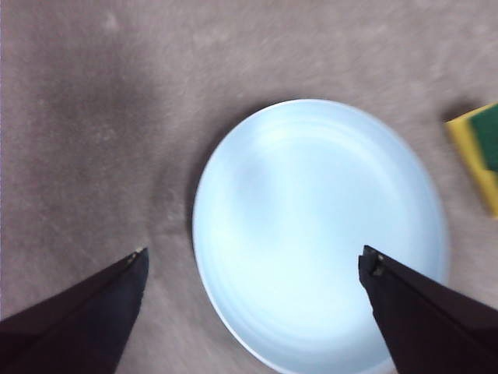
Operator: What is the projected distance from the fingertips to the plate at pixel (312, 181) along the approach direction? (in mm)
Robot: About 163 mm, forward only.
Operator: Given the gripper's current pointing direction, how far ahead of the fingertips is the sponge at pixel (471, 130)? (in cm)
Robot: About 22.6 cm.
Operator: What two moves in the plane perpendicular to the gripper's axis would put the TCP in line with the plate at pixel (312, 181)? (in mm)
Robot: The gripper should go 48 mm right and 26 mm down.
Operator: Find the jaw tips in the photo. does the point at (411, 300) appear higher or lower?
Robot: In the photo, the point at (411, 300) appears lower than the jaw tips.
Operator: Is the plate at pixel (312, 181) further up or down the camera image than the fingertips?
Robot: In the camera image, the plate at pixel (312, 181) appears further up.
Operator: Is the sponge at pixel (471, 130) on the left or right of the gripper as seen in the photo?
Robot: The sponge at pixel (471, 130)? right.
